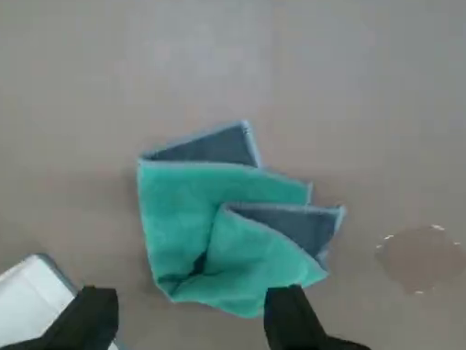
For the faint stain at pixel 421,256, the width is 6.1 centimeters.
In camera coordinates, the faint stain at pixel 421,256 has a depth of 29.5 centimeters.
